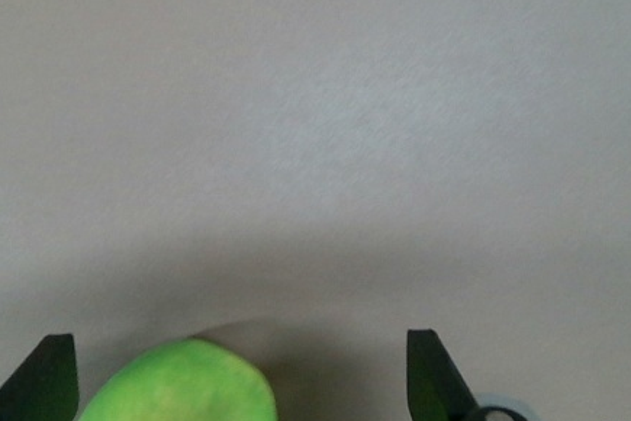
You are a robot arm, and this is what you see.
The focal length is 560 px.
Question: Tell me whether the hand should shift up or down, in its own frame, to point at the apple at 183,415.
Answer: Down

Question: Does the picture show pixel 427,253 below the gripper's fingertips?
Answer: No

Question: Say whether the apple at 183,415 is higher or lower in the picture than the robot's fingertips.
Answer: Lower

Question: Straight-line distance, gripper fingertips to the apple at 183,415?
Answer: Roughly 51 mm

